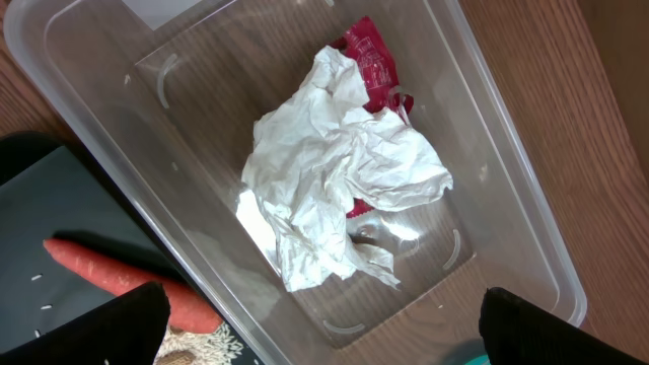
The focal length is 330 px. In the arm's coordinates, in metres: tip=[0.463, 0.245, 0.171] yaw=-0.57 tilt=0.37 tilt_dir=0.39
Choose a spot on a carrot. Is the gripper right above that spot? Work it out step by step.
Carrot: at (116, 277)
Where the gripper would land: (282, 201)
Gap right in the picture ≈ -0.115 m
Gap up in the picture ≈ -0.054 m
Picture right, in the arm's axes = (cos(yaw), sin(yaw)) = (cos(-0.57), sin(-0.57)) = (0.842, -0.540)
Picture up, in the arm's axes = (-sin(yaw), cos(yaw)) = (0.540, 0.842)
Move = gap right · picture right + gap up · picture up = -0.115 · (0.842, -0.540) + (-0.054) · (0.540, 0.842) = (-0.126, 0.017) m
New position = tip + move = (0.463, 0.245) + (-0.126, 0.017) = (0.337, 0.262) m
Distance to move = √((-0.126)² + 0.017²) = 0.127 m
Lined up (within 0.02 m)? 0.127 ≥ 0.02, so no
